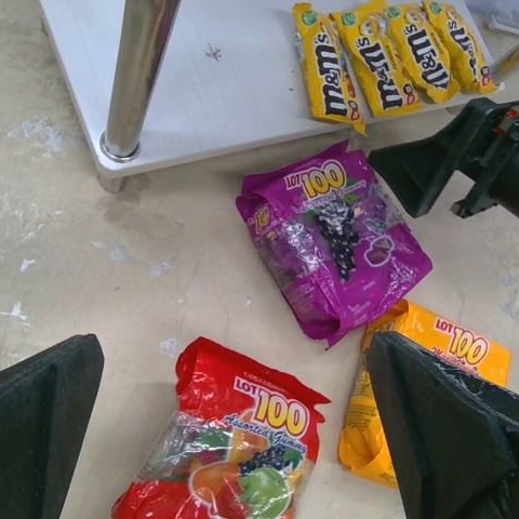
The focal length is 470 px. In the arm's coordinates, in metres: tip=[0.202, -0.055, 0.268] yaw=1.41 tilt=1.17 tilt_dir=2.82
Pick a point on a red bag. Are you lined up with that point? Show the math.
Red bag: at (229, 449)
Where the gripper would land if lowered vertically: (132, 384)
Gap right in the image: about 0.058 m
Gap up in the image: about -0.044 m
Image right, in the arm's axes = (cos(yaw), sin(yaw)) = (cos(1.41), sin(1.41)) = (0.160, 0.987)
Image up, in the arm's axes = (-sin(yaw), cos(yaw)) = (-0.987, 0.160)
Move = gap right * image right + gap up * image up = 0.058 * (0.160, 0.987) + (-0.044) * (-0.987, 0.160) = (0.053, 0.050) m
Target = tip + move = (0.202, -0.055) + (0.053, 0.050) = (0.255, -0.005) m
Length of the move = sqrt(0.053^2 + 0.050^2) = 0.073 m
Lined up (within 0.02 m)? 0.073 >= 0.02, so no
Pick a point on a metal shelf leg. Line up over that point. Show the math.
Metal shelf leg: at (136, 76)
Where the gripper would land if lowered vertically: (132, 384)
Gap right in the image: about -0.034 m
Gap up in the image: about 0.164 m
Image right, in the arm's axes = (cos(yaw), sin(yaw)) = (cos(1.41), sin(1.41)) = (0.160, 0.987)
Image up, in the arm's axes = (-sin(yaw), cos(yaw)) = (-0.987, 0.160)
Move = gap right * image right + gap up * image up = -0.034 * (0.160, 0.987) + 0.164 * (-0.987, 0.160) = (-0.167, -0.007) m
Target = tip + move = (0.202, -0.055) + (-0.167, -0.007) = (0.035, -0.062) m
Length of the move = sqrt((-0.167)^2 + (-0.007)^2) = 0.167 m
Already lined up (within 0.02 m)? 0.167 >= 0.02, so no
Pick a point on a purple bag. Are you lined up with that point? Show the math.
Purple bag: at (334, 237)
Where the gripper would land if lowered vertically: (132, 384)
Gap right in the image: about 0.167 m
Gap up in the image: about 0.137 m
Image right, in the arm's axes = (cos(yaw), sin(yaw)) = (cos(1.41), sin(1.41)) = (0.160, 0.987)
Image up, in the arm's axes = (-sin(yaw), cos(yaw)) = (-0.987, 0.160)
Move = gap right * image right + gap up * image up = 0.167 * (0.160, 0.987) + 0.137 * (-0.987, 0.160) = (-0.108, 0.187) m
Target = tip + move = (0.202, -0.055) + (-0.108, 0.187) = (0.094, 0.132) m
Length of the move = sqrt((-0.108)^2 + 0.187^2) = 0.216 m
Lined up (within 0.02 m)? 0.216 >= 0.02, so no
